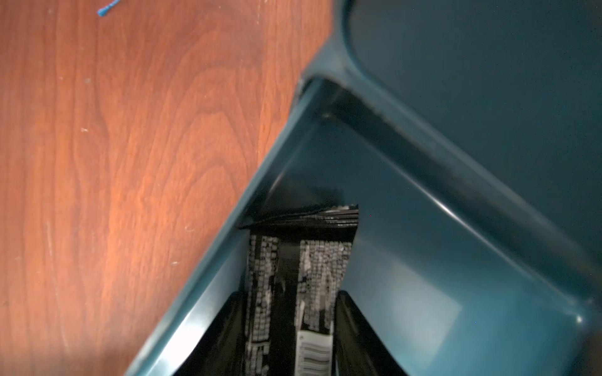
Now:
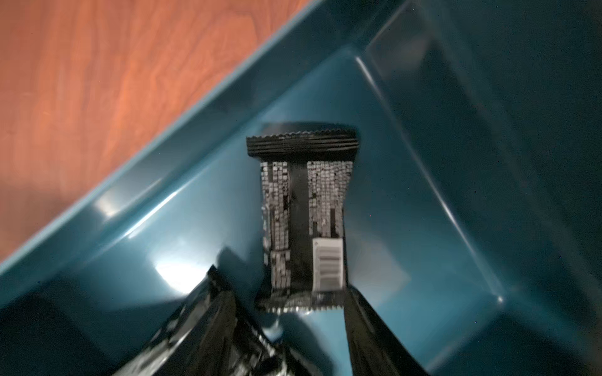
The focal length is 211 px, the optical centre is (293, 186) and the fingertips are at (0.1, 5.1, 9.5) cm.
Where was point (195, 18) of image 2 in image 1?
[168, 131]
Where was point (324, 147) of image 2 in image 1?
[320, 223]
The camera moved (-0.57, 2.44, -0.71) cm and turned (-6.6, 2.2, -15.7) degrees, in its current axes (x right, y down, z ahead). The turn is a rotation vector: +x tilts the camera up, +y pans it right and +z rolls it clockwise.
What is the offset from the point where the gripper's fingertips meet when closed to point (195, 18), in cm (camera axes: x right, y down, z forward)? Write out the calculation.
In image 1: (168, 131)
Lens distortion: small, but non-square pixels can throw off triangulation
Depth ~ 10.4 cm
Right of the camera ~ -4.8 cm
Down from the camera ~ -7.7 cm
From the fingertips = (right, down, depth) - fingertips = (-4.8, -7.7, 10.4) - (0.1, 5.1, 9.5) = (-4.9, -12.8, 0.9) cm
Would closing now pinch that exact spot? no
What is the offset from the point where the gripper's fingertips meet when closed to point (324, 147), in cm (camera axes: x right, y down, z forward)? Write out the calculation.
In image 1: (320, 223)
Lens distortion: small, but non-square pixels can throw off triangulation
Depth ~ 10.4 cm
Right of the camera = (x - centre x) * depth / focal length = (324 - 293) * 10.4 / 211 = 1.5 cm
Down from the camera = (y - centre y) * depth / focal length = (147 - 186) * 10.4 / 211 = -1.9 cm
From the fingertips = (right, down, depth) - fingertips = (1.5, -1.9, 10.4) - (0.1, 5.1, 9.5) = (1.4, -7.0, 0.9) cm
Would closing now pinch that exact spot? no
